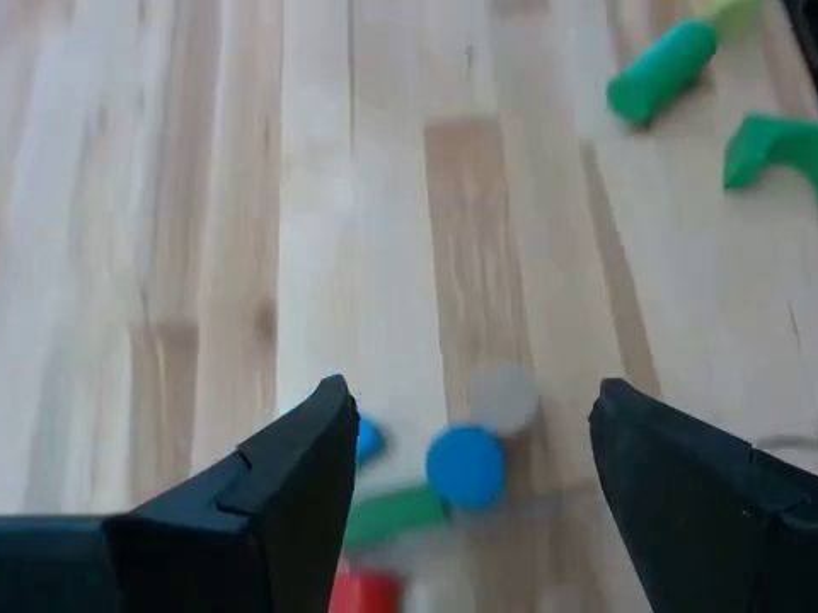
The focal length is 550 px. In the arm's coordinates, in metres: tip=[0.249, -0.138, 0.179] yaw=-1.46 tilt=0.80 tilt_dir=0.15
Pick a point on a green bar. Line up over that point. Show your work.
Green bar: pixel (389, 509)
Where the gripper would land: (464, 487)
Offset right in the image ≈ -0.032 m
Offset up in the image ≈ -0.002 m
Image right, in the arm's axes = (cos(yaw), sin(yaw)) = (cos(-1.46), sin(-1.46)) = (0.111, -0.994)
Image up, in the arm's axes = (-sin(yaw), cos(yaw)) = (0.994, 0.111)
Move = offset right · image right + offset up · image up = -0.032 · (0.111, -0.994) + (-0.002) · (0.994, 0.111) = (-0.006, 0.032) m
New position = tip + move = (0.249, -0.138) + (-0.006, 0.032) = (0.243, -0.106) m
Length of the move = √((-0.006)² + 0.032²) = 0.033 m
Lined up before the move (within 0.02 m)? 0.033 ≥ 0.02, so no
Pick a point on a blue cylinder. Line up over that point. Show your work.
Blue cylinder: pixel (466, 464)
Where the gripper would land: (464, 487)
Offset right in the image ≈ 0.001 m
Offset up in the image ≈ 0.008 m
Image right, in the arm's axes = (cos(yaw), sin(yaw)) = (cos(-1.46), sin(-1.46)) = (0.111, -0.994)
Image up, in the arm's axes = (-sin(yaw), cos(yaw)) = (0.994, 0.111)
Move = offset right · image right + offset up · image up = 0.001 · (0.111, -0.994) + 0.008 · (0.994, 0.111) = (0.008, 0.000) m
New position = tip + move = (0.249, -0.138) + (0.008, 0.000) = (0.257, -0.138) m
Length of the move = √(0.008² + 0.000²) = 0.008 m
Lined up before the move (within 0.02 m)? 0.008 < 0.02, so yes
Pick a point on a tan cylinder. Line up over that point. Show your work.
Tan cylinder: pixel (505, 401)
Where the gripper would land: (464, 487)
Offset right in the image ≈ 0.018 m
Offset up in the image ≈ 0.031 m
Image right, in the arm's axes = (cos(yaw), sin(yaw)) = (cos(-1.46), sin(-1.46)) = (0.111, -0.994)
Image up, in the arm's axes = (-sin(yaw), cos(yaw)) = (0.994, 0.111)
Move = offset right · image right + offset up · image up = 0.018 · (0.111, -0.994) + 0.031 · (0.994, 0.111) = (0.033, -0.014) m
New position = tip + move = (0.249, -0.138) + (0.033, -0.014) = (0.282, -0.152) m
Length of the move = √(0.033² + (-0.014)²) = 0.036 m
Lined up before the move (within 0.02 m)? 0.036 ≥ 0.02, so no
